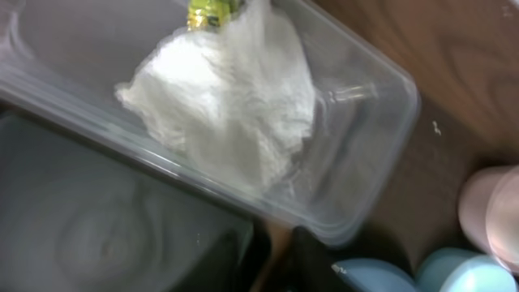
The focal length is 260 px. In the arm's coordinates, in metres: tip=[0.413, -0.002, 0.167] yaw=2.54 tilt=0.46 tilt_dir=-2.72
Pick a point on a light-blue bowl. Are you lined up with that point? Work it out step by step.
Light-blue bowl: pixel (456, 270)
Where the gripper would land: (224, 182)
Error right in the picture ≈ 0.260 m
Error up in the picture ≈ -0.115 m
Picture right, in the arm's axes = (cos(yaw), sin(yaw)) = (cos(2.54), sin(2.54)) = (-0.824, 0.566)
Picture up, in the arm's axes = (-sin(yaw), cos(yaw)) = (-0.566, -0.824)
Move = error right * picture right + error up * picture up = 0.260 * (-0.824, 0.566) + (-0.115) * (-0.566, -0.824) = (-0.149, 0.242) m
Goal = tip + move = (0.413, -0.002) + (-0.149, 0.242) = (0.264, 0.240) m
Distance to move = sqrt((-0.149)^2 + 0.242^2) = 0.284 m
Lined up (within 0.02 m)? 0.284 >= 0.02, so no
